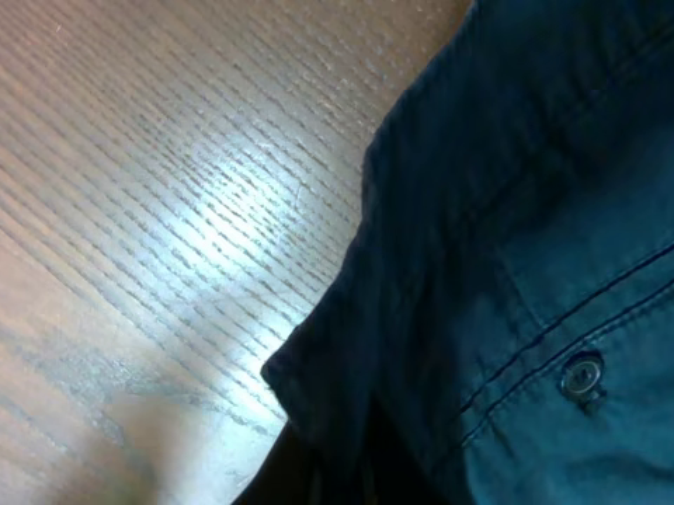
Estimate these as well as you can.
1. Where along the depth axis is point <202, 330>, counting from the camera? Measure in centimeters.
About 17.6 cm.
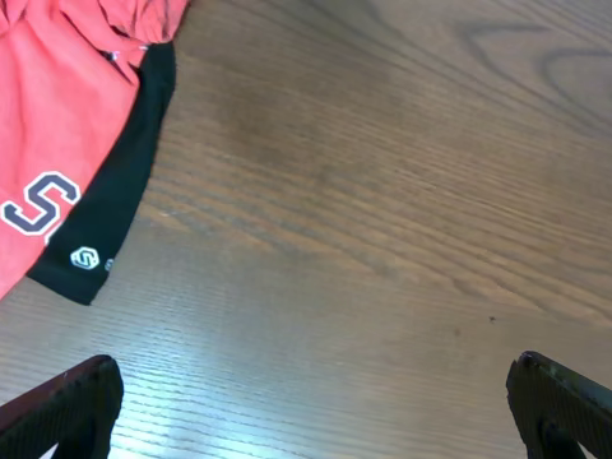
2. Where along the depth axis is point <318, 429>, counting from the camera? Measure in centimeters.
About 35.5 cm.
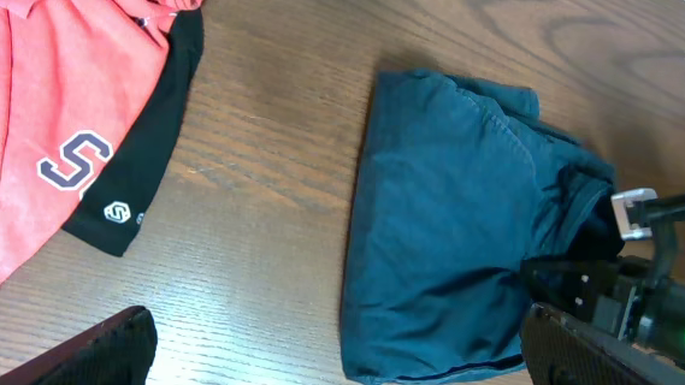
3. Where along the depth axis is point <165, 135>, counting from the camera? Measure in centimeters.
About 32.5 cm.
